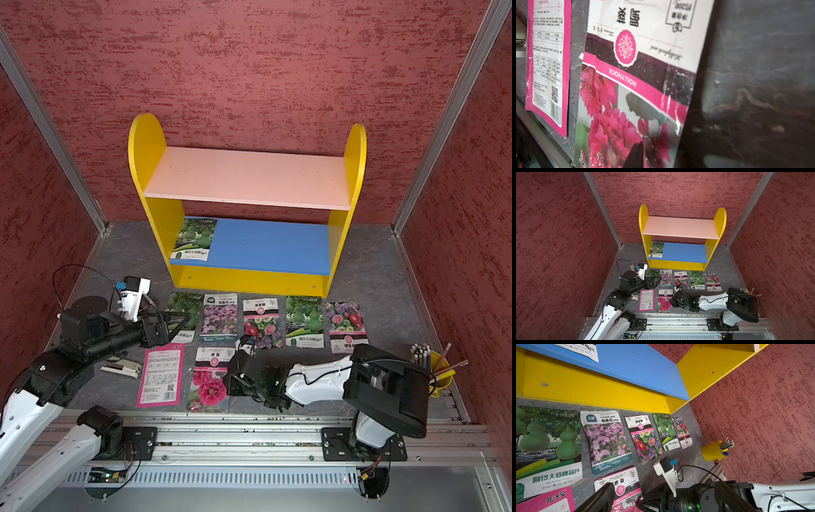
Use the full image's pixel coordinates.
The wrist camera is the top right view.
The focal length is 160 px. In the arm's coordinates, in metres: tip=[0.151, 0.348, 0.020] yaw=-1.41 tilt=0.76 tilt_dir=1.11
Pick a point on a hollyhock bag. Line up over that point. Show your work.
Hollyhock bag: at (642, 50)
Going straight down, the gripper lands at: (656, 152)
Error right in the image ~ -0.012 m
Error up in the image ~ 0.057 m
Image right, in the arm's axes = (cos(yaw), sin(yaw)) = (cos(-1.41), sin(-1.41)) = (0.160, -0.987)
Image up, in the arm's axes = (-sin(yaw), cos(yaw)) = (0.987, 0.160)
Move = error right * image right + error up * image up = -0.012 * (0.160, -0.987) + 0.057 * (0.987, 0.160) = (0.054, 0.021) m
Target = tip + move = (0.151, 0.348) + (0.054, 0.021) = (0.205, 0.369) m
Distance to move = sqrt(0.054**2 + 0.021**2) = 0.058 m
Lined up already (within 0.02 m)? 0.058 >= 0.02, so no
